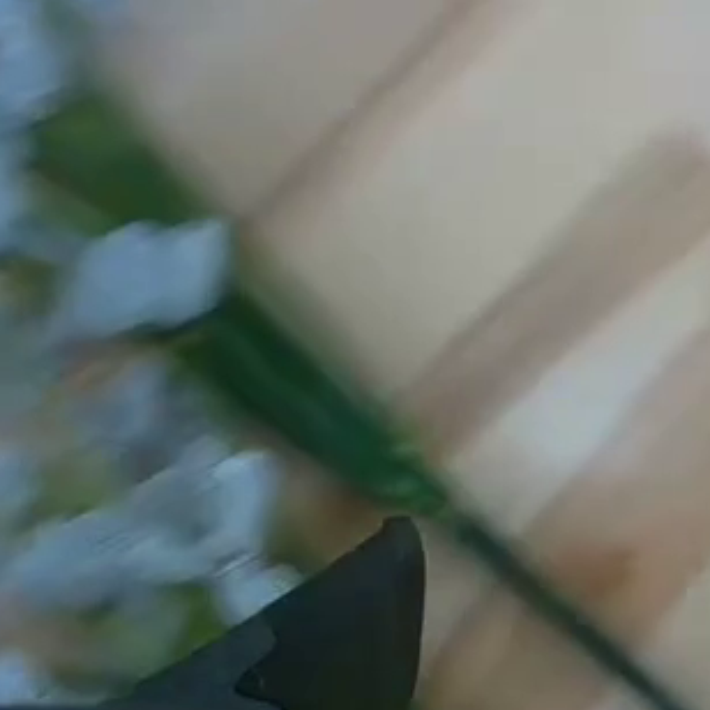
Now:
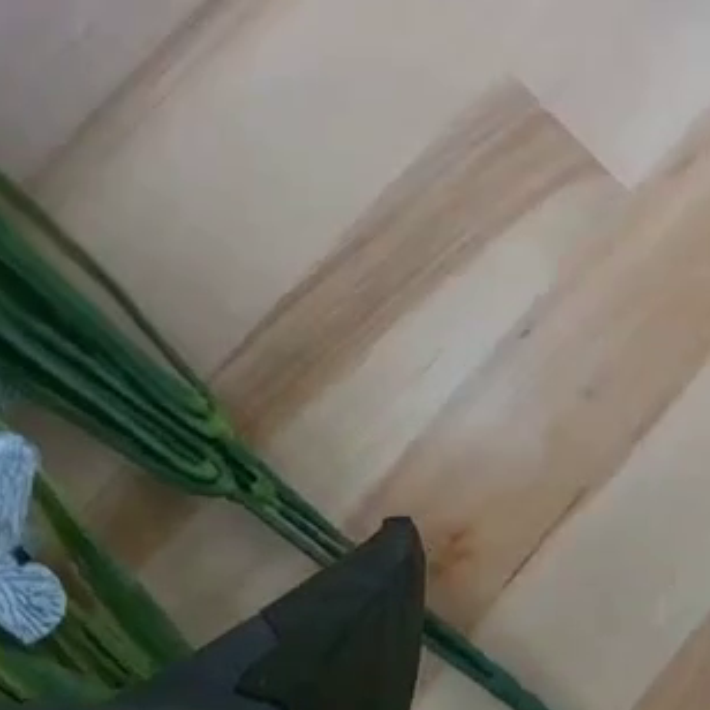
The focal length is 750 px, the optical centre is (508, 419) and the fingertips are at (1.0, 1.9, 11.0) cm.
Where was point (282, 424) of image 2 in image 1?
[460, 450]
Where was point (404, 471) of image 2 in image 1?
[570, 496]
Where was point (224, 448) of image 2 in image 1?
[414, 471]
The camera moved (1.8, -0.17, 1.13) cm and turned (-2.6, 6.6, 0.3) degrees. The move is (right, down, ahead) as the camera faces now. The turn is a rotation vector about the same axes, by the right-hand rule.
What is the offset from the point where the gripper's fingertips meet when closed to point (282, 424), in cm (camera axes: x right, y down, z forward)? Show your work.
Same point in image 1: (460, 450)
Lens distortion: small
Corrected for the turn = (460, 450) rotated by (2.6, -6.6, -0.3) degrees = (372, 417)
Disparity in x = 372 - 282 = 90 px
Pixels from centre = 372 - 508 = -136 px
Depth = (focal length * move right - pixels from centre * move ahead) / disparity = (750 * 1.8 - (-136) * 1.13) / 90 = (1350 - (-153.68)) / 90 = 1503.68 / 90 = 16.7 cm
Right of the camera = (x - centre x) * depth / focal length = (282 - 508) * 16.7 / 750 = -5.0 cm
Down from the camera = (y - centre y) * depth / focal length = (424 - 419) * 16.7 / 750 = 0.1 cm
From the fingertips = (right, down, depth) - fingertips = (-5.0, 0.1, 16.7) - (1.0, 1.9, 11.0) = (-6.0, -1.8, 5.7) cm
Would the fingertips close on that exact spot? no
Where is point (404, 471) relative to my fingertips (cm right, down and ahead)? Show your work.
Same point in image 1: (570, 496)
Lens distortion: small
Corrected for the turn = (570, 496) rotated by (2.6, -6.6, -0.3) degrees = (484, 461)
Disparity in x = 484 - 404 = 80 px
Pixels from centre = 484 - 508 = -24 px
Depth = (focal length * move right - pixels from centre * move ahead) / disparity = (750 * 1.8 - (-24) * 1.13) / 80 = (1350 - (-27.12)) / 80 = 1377.12 / 80 = 17.2 cm
Right of the camera = (x - centre x) * depth / focal length = (404 - 508) * 17.2 / 750 = -2.4 cm
Down from the camera = (y - centre y) * depth / focal length = (471 - 419) * 17.2 / 750 = 1.2 cm
From the fingertips = (right, down, depth) - fingertips = (-2.4, 1.2, 17.2) - (1.0, 1.9, 11.0) = (-3.4, -0.7, 6.2) cm
Would the fingertips close on that exact spot? no
